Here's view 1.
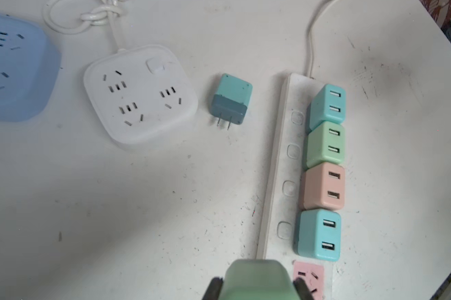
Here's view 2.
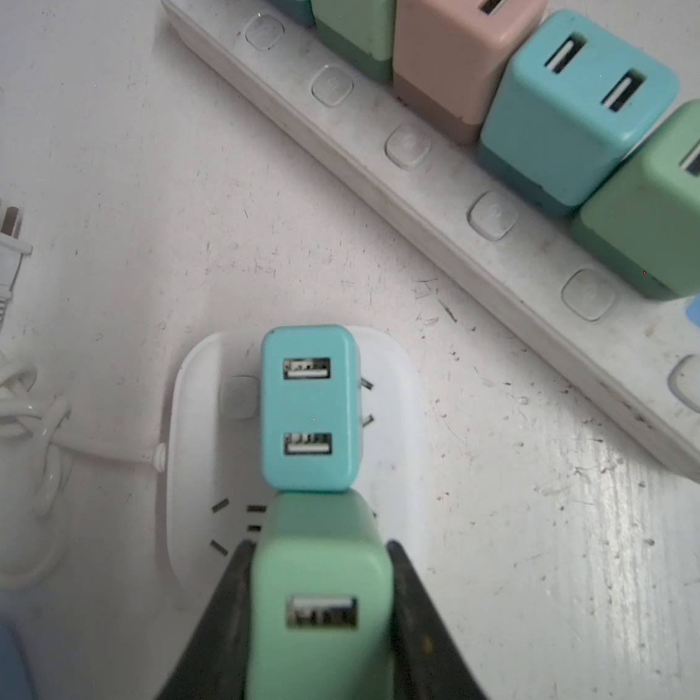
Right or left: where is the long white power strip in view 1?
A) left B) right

B)

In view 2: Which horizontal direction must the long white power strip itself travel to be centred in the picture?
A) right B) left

B)

